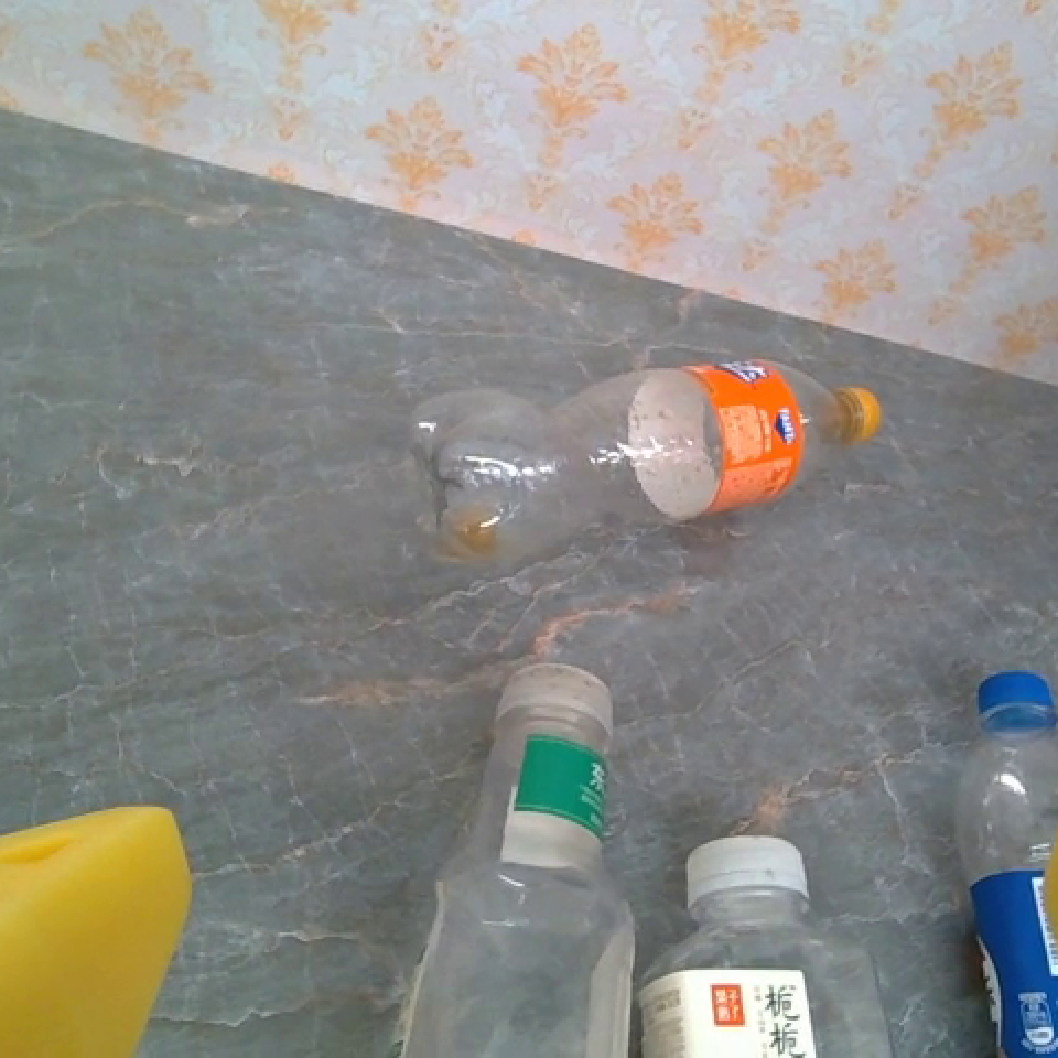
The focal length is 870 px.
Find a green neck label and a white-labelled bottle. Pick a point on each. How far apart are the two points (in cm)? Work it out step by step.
Green neck label: pixel (563, 772), depth ≈ 27.2 cm
White-labelled bottle: pixel (530, 957), depth ≈ 23.7 cm
Difference across the image ≈ 4.2 cm
Depth difference = 27.2 - 23.7 = 3.5 cm
Total distance = √(difference across the image² + depth difference²) = √(4.2² + 3.5²) = 5.5 cm
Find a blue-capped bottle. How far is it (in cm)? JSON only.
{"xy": [1028, 772], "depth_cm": 35.1}
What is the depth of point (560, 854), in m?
0.256
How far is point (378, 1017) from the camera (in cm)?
25.8
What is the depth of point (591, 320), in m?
0.502
